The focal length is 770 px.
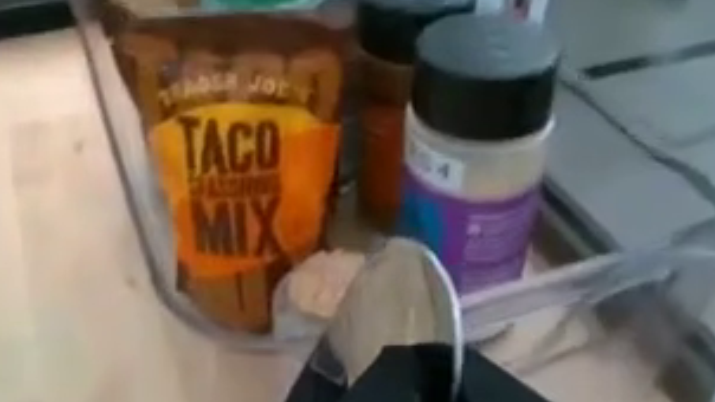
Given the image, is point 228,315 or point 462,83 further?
point 228,315

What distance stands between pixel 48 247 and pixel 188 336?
86mm

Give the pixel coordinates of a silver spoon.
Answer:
[391, 308]

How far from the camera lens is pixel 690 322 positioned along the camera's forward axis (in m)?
0.27

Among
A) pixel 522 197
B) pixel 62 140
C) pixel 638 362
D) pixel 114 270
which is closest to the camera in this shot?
pixel 522 197

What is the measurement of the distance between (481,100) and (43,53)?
1.101 feet

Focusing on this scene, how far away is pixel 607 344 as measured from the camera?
0.944 feet

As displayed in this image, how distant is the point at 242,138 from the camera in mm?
244

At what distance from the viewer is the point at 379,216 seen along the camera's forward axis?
1.013 feet

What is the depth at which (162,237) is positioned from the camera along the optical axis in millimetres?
333

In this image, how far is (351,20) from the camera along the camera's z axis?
234mm

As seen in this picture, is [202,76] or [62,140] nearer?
[202,76]

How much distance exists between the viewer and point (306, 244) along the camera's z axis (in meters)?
0.27

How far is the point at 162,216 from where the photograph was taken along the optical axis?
0.34 metres

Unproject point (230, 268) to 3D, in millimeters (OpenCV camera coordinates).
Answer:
(-45, 24, 269)

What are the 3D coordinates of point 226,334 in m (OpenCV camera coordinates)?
(-0.050, 0.051, 0.288)

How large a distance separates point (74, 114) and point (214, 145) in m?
0.20

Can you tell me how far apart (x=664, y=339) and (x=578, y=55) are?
81.64 inches

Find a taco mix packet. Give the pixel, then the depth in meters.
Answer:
[235, 192], 0.252 meters
